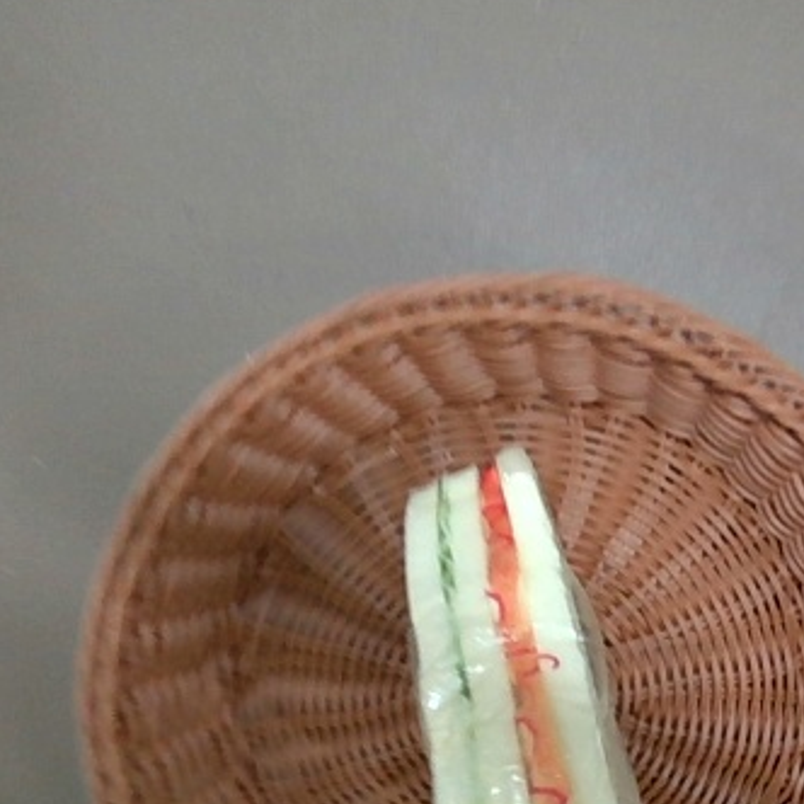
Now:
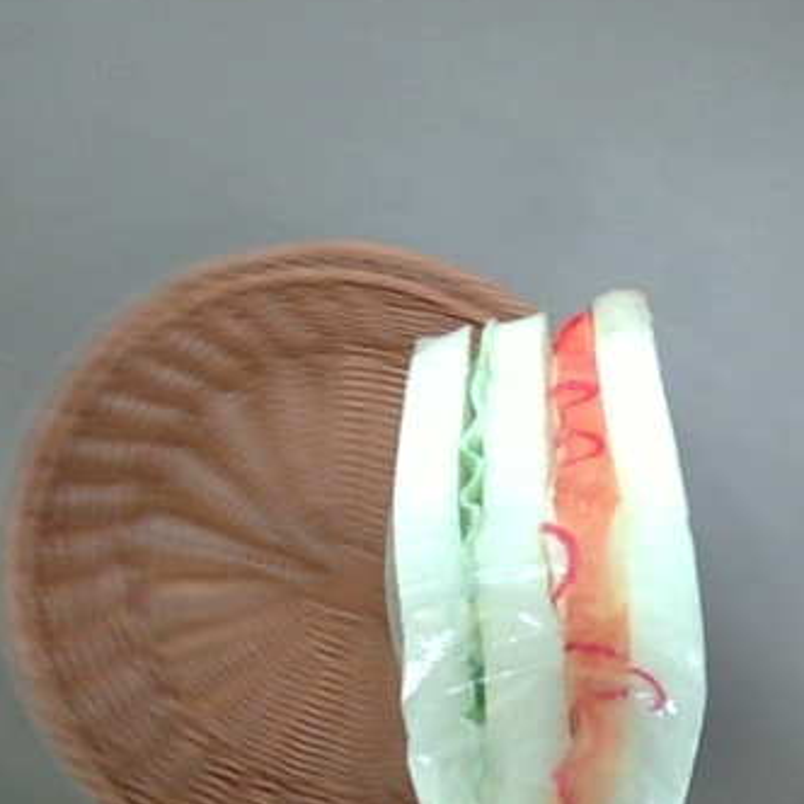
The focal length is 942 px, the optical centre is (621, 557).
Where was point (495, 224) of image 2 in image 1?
[711, 258]
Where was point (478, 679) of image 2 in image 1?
moved
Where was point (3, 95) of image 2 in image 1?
[104, 54]
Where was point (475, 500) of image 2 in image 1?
moved
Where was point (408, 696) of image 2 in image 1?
moved
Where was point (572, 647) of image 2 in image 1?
moved
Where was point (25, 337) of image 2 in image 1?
[107, 359]
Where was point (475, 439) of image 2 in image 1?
moved
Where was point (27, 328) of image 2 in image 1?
[111, 347]
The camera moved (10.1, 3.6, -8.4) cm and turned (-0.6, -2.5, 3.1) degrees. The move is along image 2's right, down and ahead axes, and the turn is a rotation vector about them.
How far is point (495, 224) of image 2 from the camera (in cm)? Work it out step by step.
In image 1: (711, 258)
Lens distortion: small
With the camera's turn undone = (711, 258) rotated by (0.6, 2.5, -3.1) degrees = (736, 240)
Shift in x = 736 - 495 = 241 px
Pixels from centre = 736 - 621 = 115 px
Depth = (focal length · move right - pixels from centre · move ahead) / shift = (942 · 10.1 - 115 · (-8.4)) / 241 = (9514.2 - (-966)) / 241 = 10480.2 / 241 = 43.5 cm
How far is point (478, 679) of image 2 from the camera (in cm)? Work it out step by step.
In image 1: it moved, so can't triangulate
Estimated depth ≈ 13.4 cm
